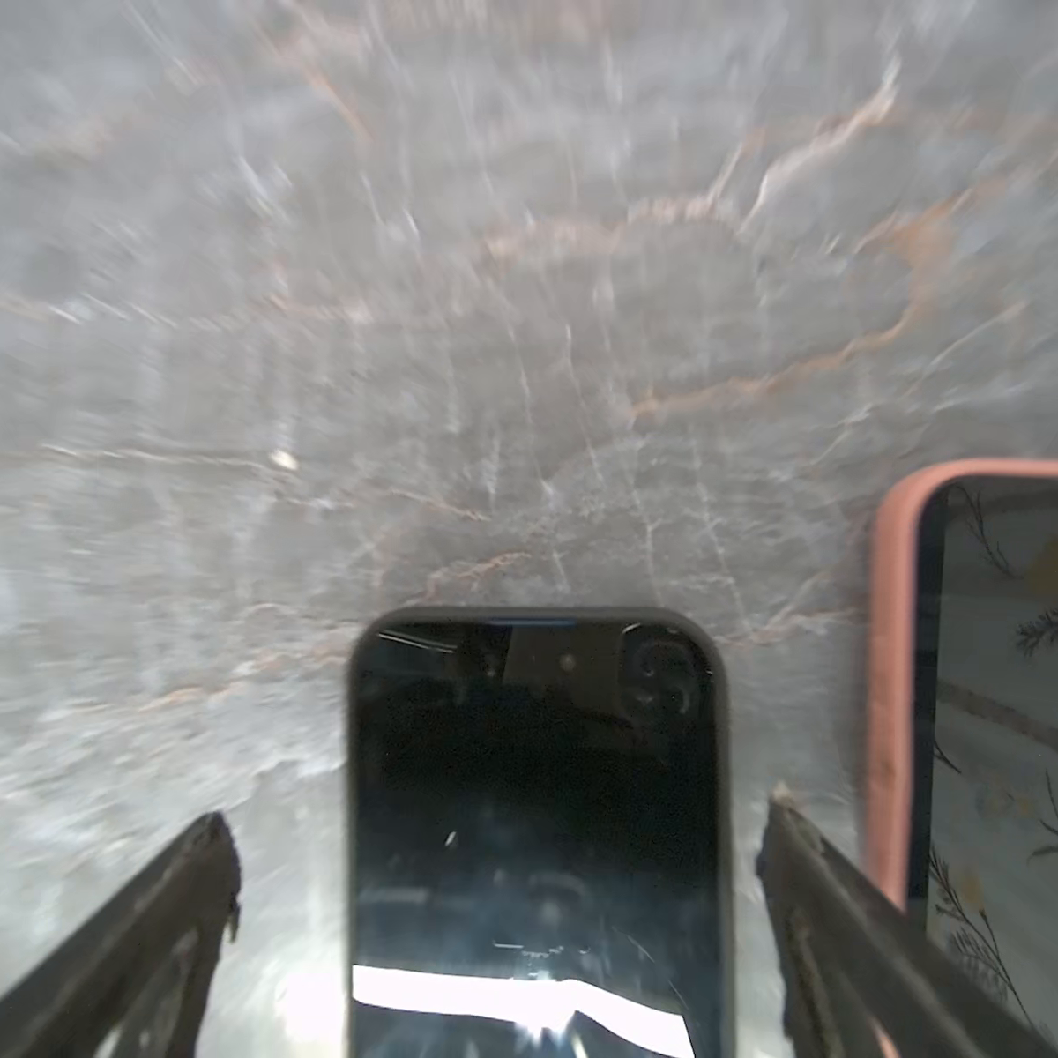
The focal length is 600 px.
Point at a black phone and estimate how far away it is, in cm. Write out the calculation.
Position in the image: (535, 825)
Edges: (347, 832), (731, 832)
Apparent size = 731 - 347 = 384 px
Actual size ≈ 7.9 cm
Depth = focal length · actual size / apparent size = 600 · 7.9 / 384 = 12.3 cm
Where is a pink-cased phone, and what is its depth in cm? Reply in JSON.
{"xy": [892, 686], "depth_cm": 11.3}
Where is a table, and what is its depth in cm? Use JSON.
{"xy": [84, 459], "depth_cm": 13.8}
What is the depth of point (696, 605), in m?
0.124
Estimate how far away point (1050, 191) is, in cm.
12.3
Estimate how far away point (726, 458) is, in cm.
12.5
